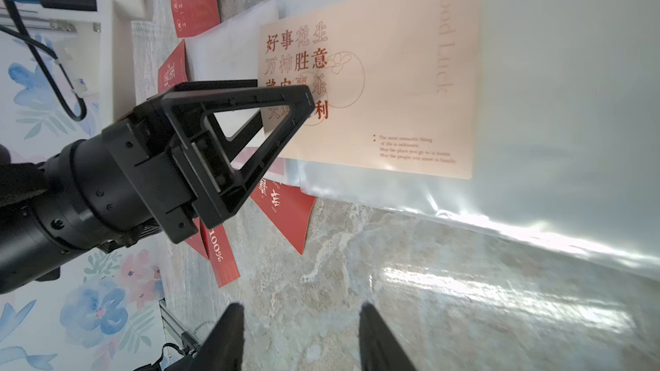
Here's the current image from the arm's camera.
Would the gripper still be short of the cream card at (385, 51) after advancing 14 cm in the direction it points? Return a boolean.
False
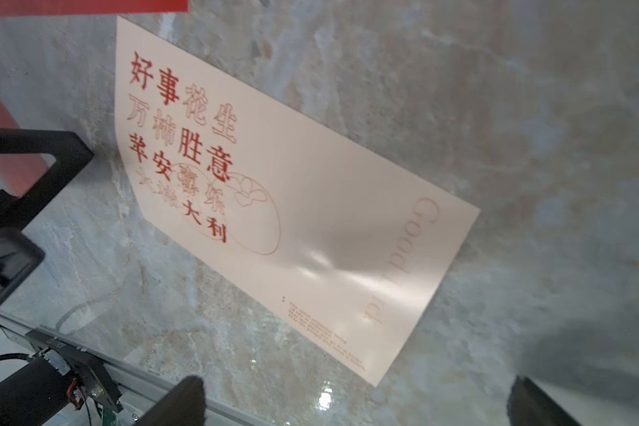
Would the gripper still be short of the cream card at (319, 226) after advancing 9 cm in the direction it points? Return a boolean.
False
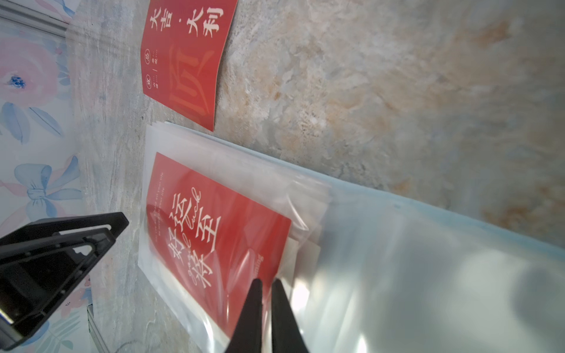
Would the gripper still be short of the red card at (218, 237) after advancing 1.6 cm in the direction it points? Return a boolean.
True
